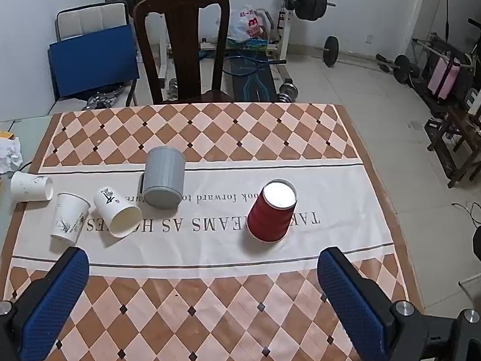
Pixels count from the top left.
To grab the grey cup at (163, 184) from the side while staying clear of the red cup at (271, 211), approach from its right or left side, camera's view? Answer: left
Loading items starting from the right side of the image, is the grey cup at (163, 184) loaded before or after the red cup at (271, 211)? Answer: after
